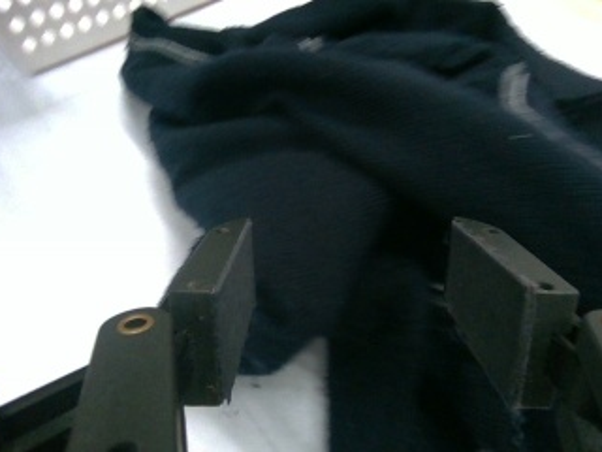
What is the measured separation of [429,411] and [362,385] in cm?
2.8

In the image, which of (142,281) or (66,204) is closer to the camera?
(142,281)

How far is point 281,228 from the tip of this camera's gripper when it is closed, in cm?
5.3

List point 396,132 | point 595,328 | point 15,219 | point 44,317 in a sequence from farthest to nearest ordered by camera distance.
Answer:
point 15,219
point 44,317
point 396,132
point 595,328

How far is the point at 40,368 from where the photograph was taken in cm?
19.0

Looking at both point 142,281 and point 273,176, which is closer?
point 273,176

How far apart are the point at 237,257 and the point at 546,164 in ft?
0.284

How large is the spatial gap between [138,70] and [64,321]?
17.3cm

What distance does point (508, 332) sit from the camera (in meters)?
0.076

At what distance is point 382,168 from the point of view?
16.0 cm

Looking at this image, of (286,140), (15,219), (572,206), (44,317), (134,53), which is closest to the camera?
(572,206)

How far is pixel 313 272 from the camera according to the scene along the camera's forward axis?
0.151 metres

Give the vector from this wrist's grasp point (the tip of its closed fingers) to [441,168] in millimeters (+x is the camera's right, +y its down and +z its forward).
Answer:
(36, -26, 28)

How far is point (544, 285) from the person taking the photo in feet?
0.237

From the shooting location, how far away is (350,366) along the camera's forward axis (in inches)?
6.81

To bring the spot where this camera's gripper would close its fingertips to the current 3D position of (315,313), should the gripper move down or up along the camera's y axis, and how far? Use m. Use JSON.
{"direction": "down", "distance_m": 0.025}

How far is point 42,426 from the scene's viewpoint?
0.062 m

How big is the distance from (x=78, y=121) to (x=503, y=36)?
0.999 ft

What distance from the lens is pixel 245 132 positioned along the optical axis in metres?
0.188

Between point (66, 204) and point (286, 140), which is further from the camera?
point (66, 204)

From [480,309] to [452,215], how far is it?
2.35 inches

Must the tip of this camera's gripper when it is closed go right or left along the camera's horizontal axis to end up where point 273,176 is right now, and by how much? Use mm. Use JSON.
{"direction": "left", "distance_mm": 24}

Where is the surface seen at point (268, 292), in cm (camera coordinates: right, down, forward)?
(-1.1, 2.3, 14.3)

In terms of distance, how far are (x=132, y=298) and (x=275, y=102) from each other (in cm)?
12.0

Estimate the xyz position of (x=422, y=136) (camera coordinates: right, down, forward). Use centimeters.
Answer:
(4.4, -3.2, 14.6)

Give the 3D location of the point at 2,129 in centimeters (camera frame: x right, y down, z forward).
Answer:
(-21.2, -6.9, 29.6)

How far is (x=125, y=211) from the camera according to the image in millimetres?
243
